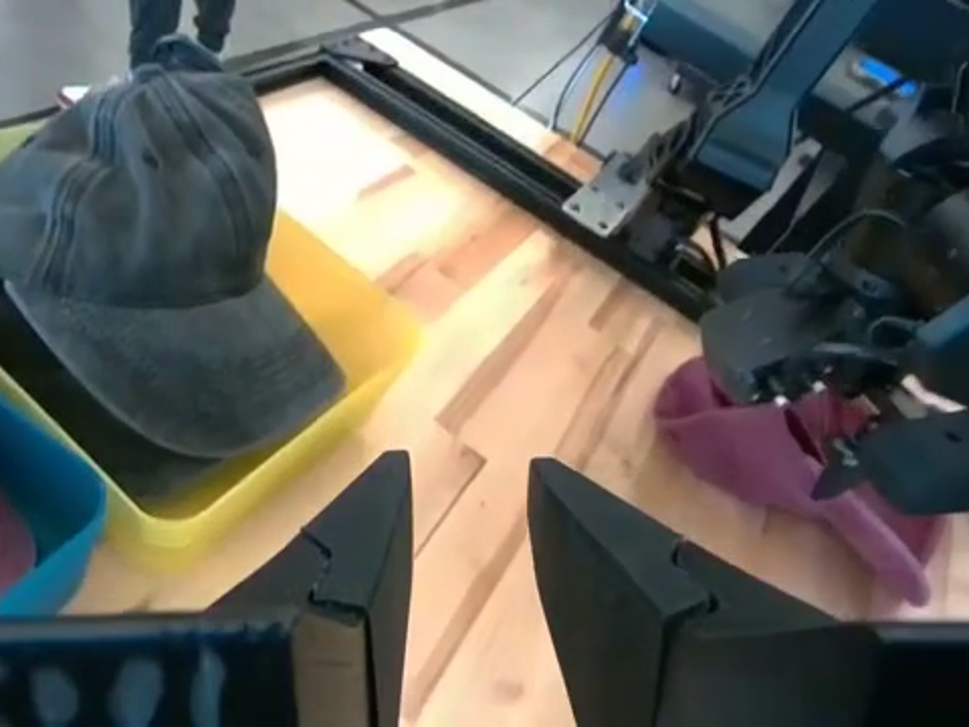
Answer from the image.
Compute the distance from the fingertips to the maroon hat at (x=788, y=455). I need it in millimetres.
386 millimetres
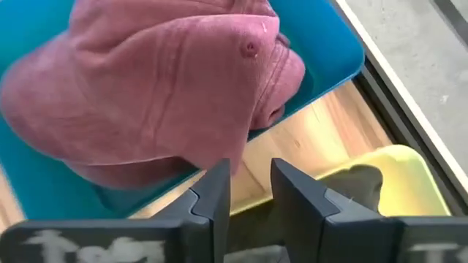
Compute the distance from the fingertips to the maroon cap at (x=157, y=88). I need it in millimetres.
71 millimetres
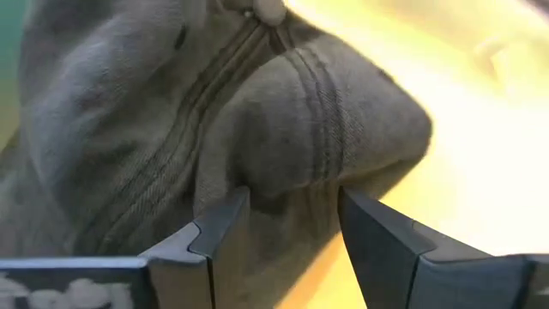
Compute the distance from the fingertips to the crown at (x=295, y=129). I need it in millimetres.
29 millimetres
